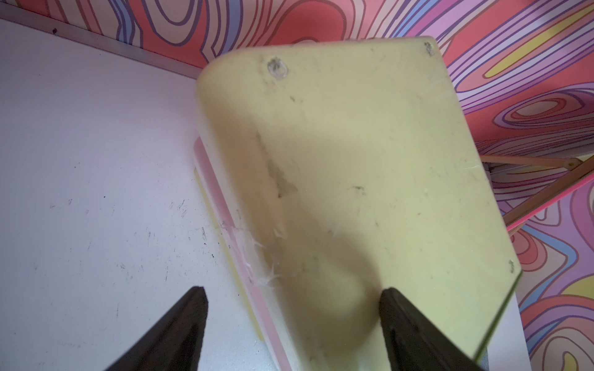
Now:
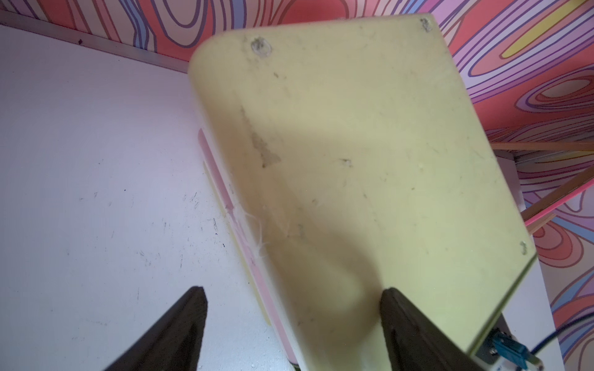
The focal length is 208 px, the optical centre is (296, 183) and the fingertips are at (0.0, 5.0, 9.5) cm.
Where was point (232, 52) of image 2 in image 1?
[248, 73]
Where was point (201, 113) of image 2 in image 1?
[208, 132]
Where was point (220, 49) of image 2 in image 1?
[235, 69]
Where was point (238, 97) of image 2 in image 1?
[254, 122]
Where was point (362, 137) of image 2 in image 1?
[373, 159]
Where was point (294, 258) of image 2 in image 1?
[308, 292]
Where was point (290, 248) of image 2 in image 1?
[305, 283]
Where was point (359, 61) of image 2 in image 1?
[369, 82]
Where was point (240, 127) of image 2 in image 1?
[255, 154]
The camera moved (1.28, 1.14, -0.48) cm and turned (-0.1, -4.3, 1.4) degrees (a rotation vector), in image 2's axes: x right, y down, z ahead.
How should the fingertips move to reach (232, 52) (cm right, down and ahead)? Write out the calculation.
Same point in image 1: (248, 73)
Lens distortion: small
With the camera's turn undone = (248, 73) rotated by (0.1, 4.3, -1.4) degrees = (262, 75)
Disparity in x = 262 − 232 = 30 px
Pixels from centre = 262 − 296 = -34 px
Depth = (focal length × move right − pixels from centre × move ahead) ÷ disparity = (208 × 1.28 − (-34) × (-0.48)) ÷ 30 = (266.24 − 16.32) ÷ 30 = 249.92 ÷ 30 = 8.3 cm
Right of the camera ≈ -2.6 cm
Down from the camera ≈ -4.9 cm
From the fingertips = (right, down, depth) − fingertips = (-2.6, -4.9, 8.3) − (0.0, 5.0, 9.5) = (-2.6, -9.9, -1.2) cm
Between the fingers? no
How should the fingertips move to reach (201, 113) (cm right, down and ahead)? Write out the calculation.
Same point in image 1: (208, 132)
Lens distortion: small
With the camera's turn undone = (208, 132) rotated by (0.1, 4.3, -1.4) degrees = (225, 135)
Disparity in x = 225 − 201 = 24 px
Pixels from centre = 225 − 296 = -71 px
Depth = (focal length × move right − pixels from centre × move ahead) ÷ disparity = (208 × 1.28 − (-71) × (-0.48)) ÷ 24 = (266.24 − 34.08) ÷ 24 = 232.16 ÷ 24 = 9.7 cm
Right of the camera ≈ -4.5 cm
Down from the camera ≈ -3.0 cm
From the fingertips = (right, down, depth) − fingertips = (-4.5, -3.0, 9.7) − (0.0, 5.0, 9.5) = (-4.5, -8.0, 0.2) cm
Between the fingers? no
